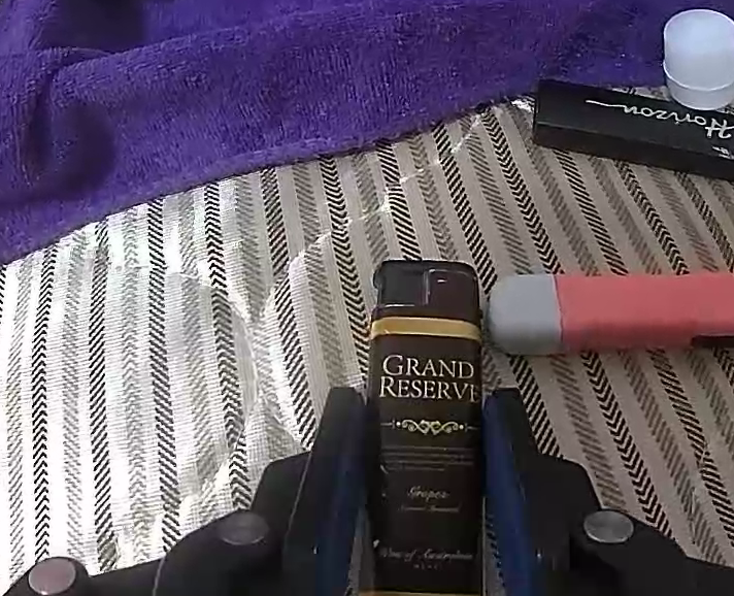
Does pixel (669, 417) appear closer to the camera than pixel (718, 241) in this picture? yes
Please report the distance between the lens and pixel (211, 574). Answer in cm. 7.3 centimetres
Does the gap between the lens and pixel (105, 209) exceed 20 centimetres? no
From this vantage point, how far off is pixel (708, 358)? Answer in cm. 13.0 centimetres
